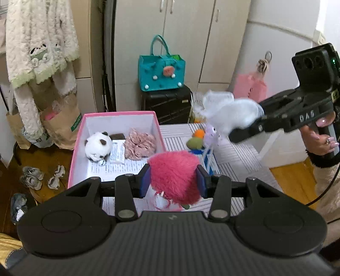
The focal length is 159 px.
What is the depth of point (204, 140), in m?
0.481
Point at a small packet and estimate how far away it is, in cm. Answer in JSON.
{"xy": [118, 151], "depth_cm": 41.0}
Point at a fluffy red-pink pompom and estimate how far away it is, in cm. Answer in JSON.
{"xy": [174, 176], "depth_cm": 14.0}
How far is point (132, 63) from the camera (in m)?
0.974
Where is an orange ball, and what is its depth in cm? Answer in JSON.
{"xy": [198, 133], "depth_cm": 50.4}
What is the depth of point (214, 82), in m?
1.288
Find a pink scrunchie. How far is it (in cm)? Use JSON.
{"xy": [140, 144], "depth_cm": 42.3}
